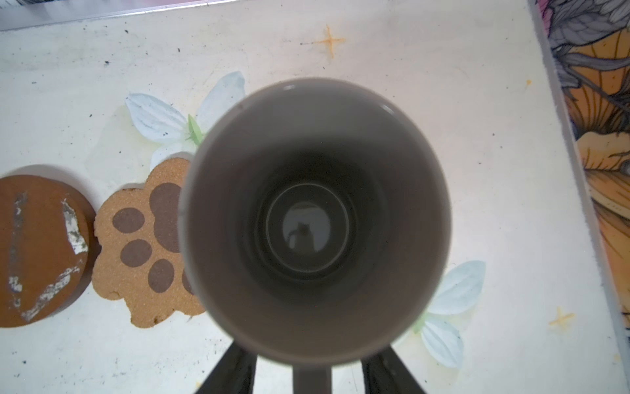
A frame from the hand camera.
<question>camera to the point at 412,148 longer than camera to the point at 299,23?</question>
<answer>No.</answer>
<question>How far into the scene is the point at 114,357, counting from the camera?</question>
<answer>Around 17.6 centimeters.</answer>
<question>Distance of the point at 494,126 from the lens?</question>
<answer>Around 20.5 centimeters.</answer>
